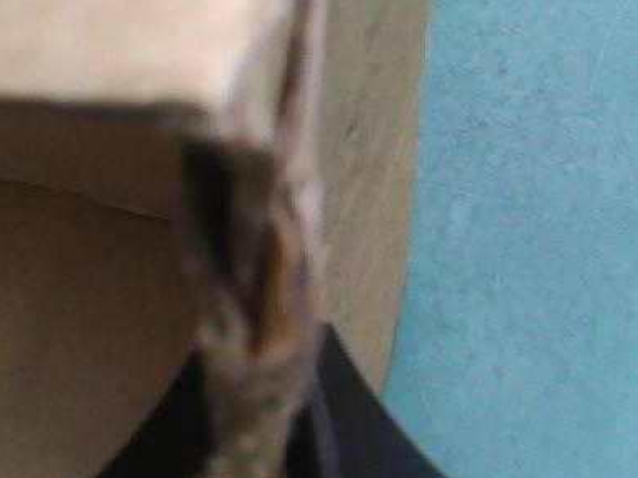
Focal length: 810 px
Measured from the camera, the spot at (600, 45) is ten inches away.
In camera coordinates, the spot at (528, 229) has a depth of nine inches.
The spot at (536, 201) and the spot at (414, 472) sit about seven inches from each other.
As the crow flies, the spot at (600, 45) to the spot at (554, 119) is one inch.
